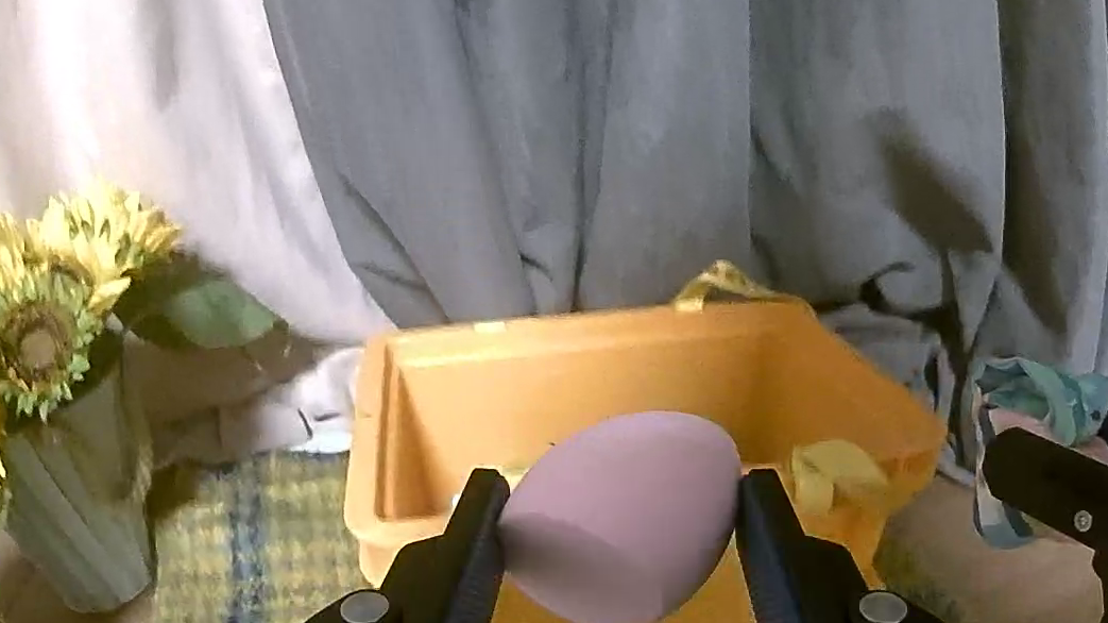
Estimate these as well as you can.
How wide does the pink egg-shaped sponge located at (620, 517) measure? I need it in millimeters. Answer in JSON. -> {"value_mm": 36}
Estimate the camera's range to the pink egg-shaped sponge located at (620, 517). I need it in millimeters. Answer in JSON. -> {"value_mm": 100}
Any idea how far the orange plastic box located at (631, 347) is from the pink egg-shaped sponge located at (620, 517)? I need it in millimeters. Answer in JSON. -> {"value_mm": 328}
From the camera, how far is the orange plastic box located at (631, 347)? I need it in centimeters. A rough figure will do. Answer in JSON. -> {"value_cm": 43}
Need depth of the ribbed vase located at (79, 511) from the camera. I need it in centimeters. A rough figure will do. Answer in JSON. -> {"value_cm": 28}
